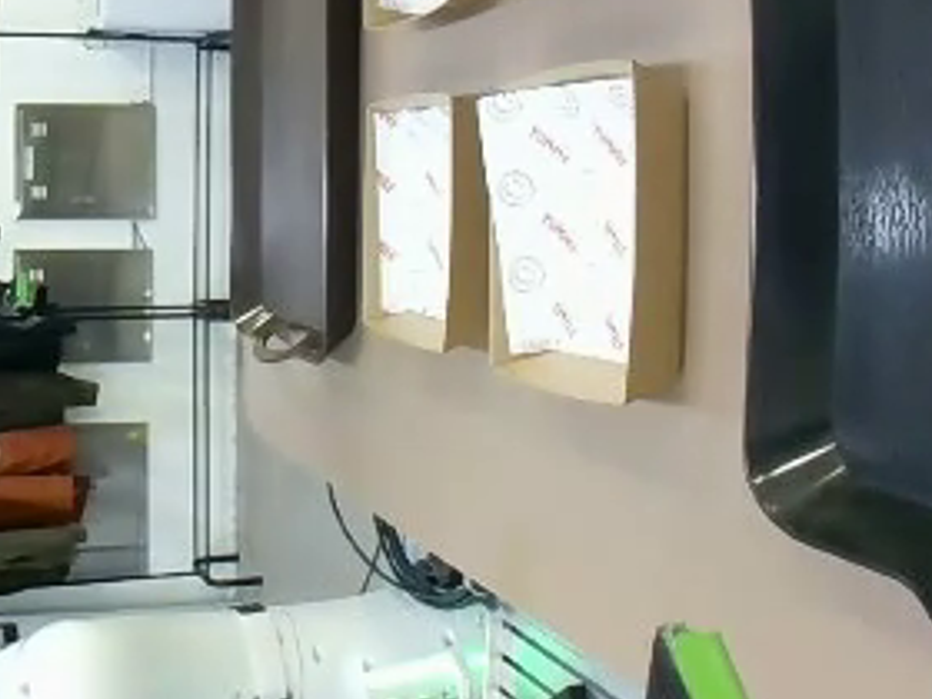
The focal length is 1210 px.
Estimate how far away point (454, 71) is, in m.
0.71
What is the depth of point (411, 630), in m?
1.03
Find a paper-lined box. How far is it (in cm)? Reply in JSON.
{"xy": [580, 148], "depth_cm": 52.6}
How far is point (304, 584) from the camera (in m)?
3.74
